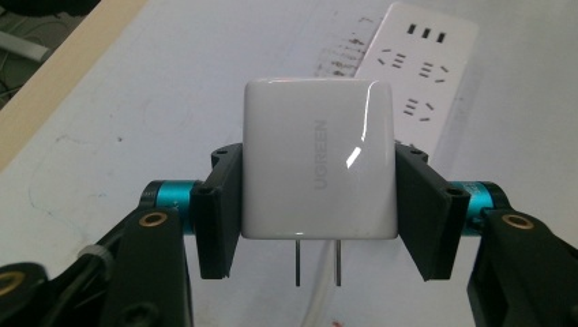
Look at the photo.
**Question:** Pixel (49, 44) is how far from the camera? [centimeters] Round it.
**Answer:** approximately 105 cm

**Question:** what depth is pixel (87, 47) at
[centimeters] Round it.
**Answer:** approximately 35 cm

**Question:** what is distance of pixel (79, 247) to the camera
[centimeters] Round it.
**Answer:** approximately 26 cm

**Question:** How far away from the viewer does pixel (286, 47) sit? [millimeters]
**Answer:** approximately 323 mm

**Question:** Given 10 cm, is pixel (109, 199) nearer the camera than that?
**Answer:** nope

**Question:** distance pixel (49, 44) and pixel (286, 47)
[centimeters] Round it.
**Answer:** approximately 116 cm

